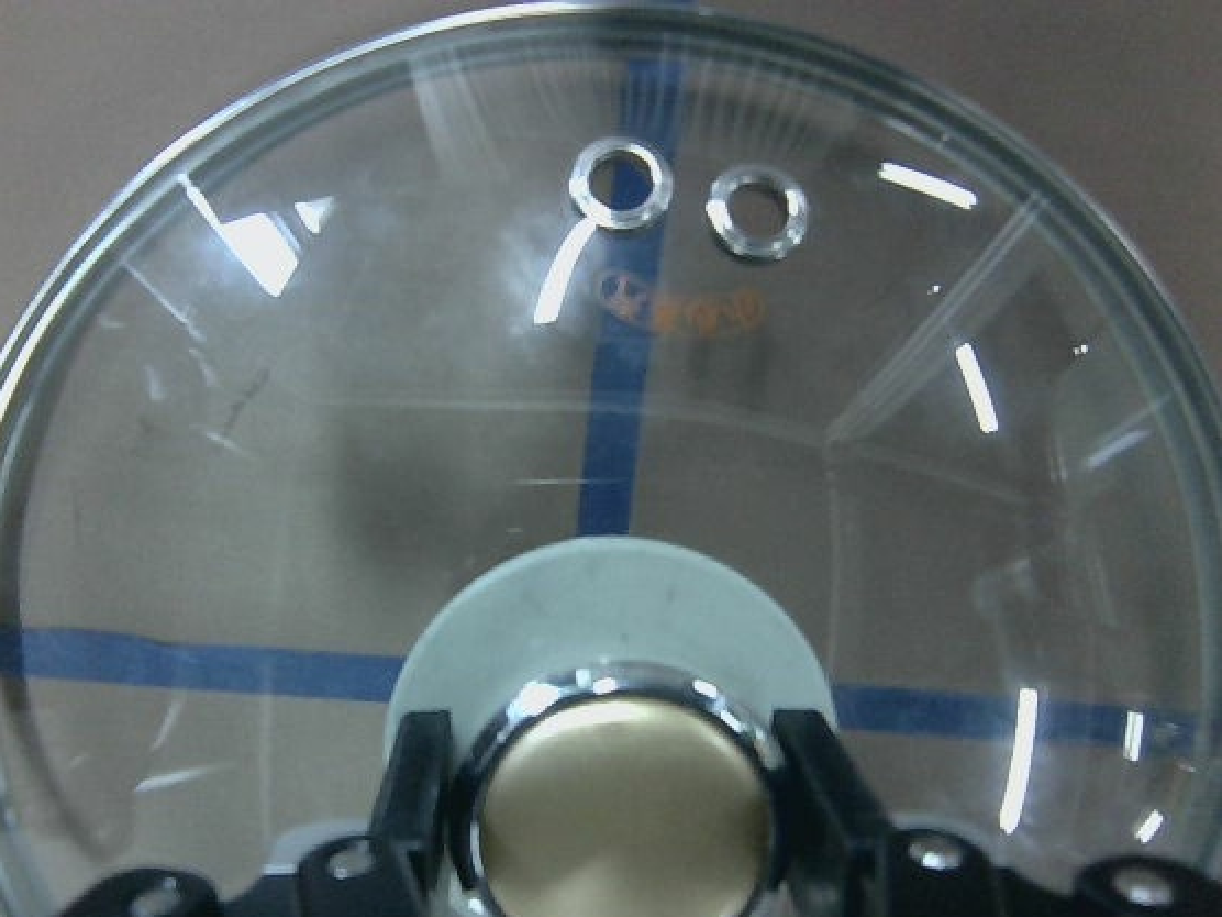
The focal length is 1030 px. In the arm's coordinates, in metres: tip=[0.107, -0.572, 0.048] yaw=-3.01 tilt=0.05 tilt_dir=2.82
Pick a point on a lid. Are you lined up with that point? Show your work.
Lid: at (515, 280)
Going straight down, the gripper lands at: (615, 773)
Offset right in the picture ≈ -0.013 m
Offset up in the picture ≈ 0.074 m
Picture right, in the arm's axes = (cos(yaw), sin(yaw)) = (cos(-3.01), sin(-3.01)) = (-0.991, -0.131)
Picture up, in the arm's axes = (-sin(yaw), cos(yaw)) = (0.131, -0.991)
Move = offset right × picture right + offset up × picture up = -0.013 × (-0.991, -0.131) + 0.074 × (0.131, -0.991) = (0.023, -0.072) m
New position = tip + move = (0.107, -0.572) + (0.023, -0.072) = (0.130, -0.644) m
Distance to move = √(0.023² + (-0.072)²) = 0.076 m
Lined up (within 0.02 m)? 0.076 ≥ 0.02, so no
